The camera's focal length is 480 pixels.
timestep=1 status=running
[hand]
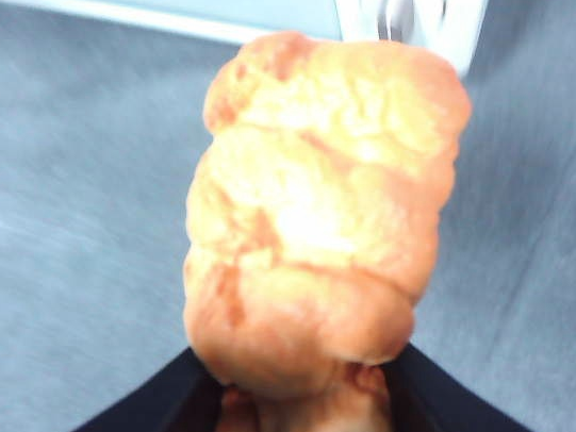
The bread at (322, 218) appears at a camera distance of 8.3 centimeters.
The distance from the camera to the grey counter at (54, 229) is 31.2 centimeters.
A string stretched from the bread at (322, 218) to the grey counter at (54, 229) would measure 27.7 centimeters.
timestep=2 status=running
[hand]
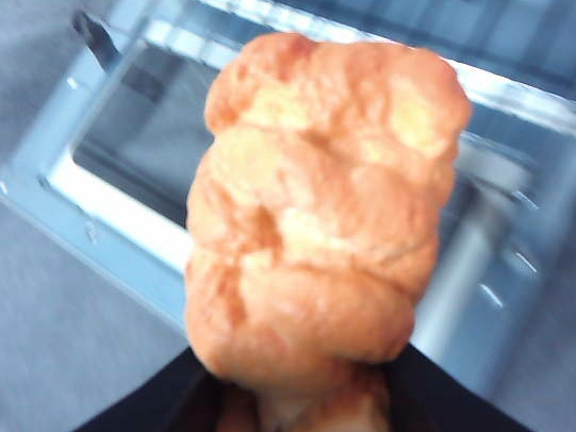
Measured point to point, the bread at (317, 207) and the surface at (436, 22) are 23.4 centimeters apart.
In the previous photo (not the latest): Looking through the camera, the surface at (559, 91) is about 26.5 centimeters away.
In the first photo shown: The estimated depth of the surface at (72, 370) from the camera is 28.5 centimeters.
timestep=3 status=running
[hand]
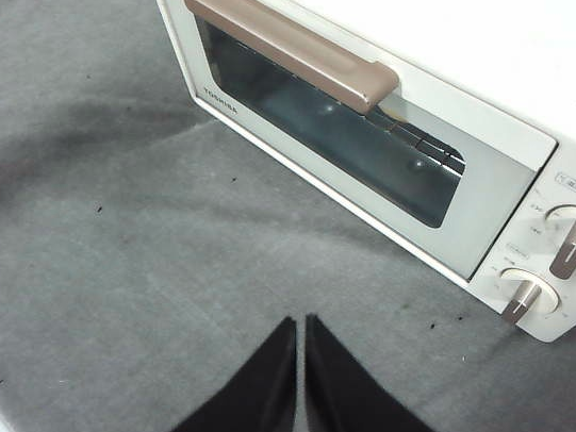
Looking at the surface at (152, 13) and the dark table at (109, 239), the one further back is the surface at (152, 13).
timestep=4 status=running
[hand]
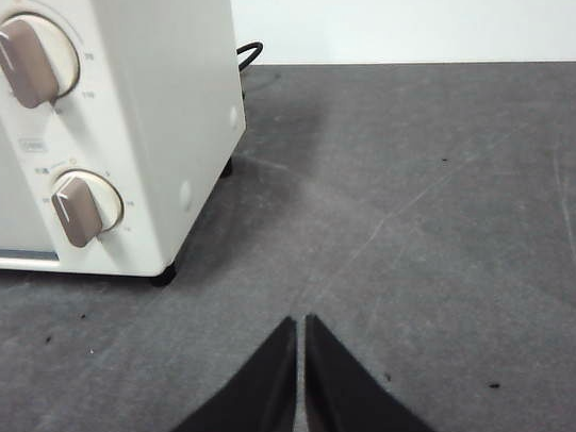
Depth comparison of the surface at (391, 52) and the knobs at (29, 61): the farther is the surface at (391, 52).
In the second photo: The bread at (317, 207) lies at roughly 8.3 centimeters from the camera.
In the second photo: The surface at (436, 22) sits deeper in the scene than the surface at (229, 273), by 18.8 centimeters.
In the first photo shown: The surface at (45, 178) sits 32.4 centimeters from the camera.
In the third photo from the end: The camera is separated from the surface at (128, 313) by 29.7 centimeters.
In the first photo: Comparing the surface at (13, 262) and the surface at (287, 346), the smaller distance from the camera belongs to the surface at (287, 346).
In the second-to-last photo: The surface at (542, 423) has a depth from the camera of 32.9 centimeters.
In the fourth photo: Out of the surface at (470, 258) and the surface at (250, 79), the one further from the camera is the surface at (250, 79).
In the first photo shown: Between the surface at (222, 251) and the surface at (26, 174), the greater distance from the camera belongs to the surface at (26, 174).
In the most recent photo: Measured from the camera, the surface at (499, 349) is 25.8 centimeters away.
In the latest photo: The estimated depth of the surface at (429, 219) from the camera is 36.3 centimeters.
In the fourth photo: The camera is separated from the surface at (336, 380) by 8.7 centimeters.
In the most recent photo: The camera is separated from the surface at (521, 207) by 37.0 centimeters.
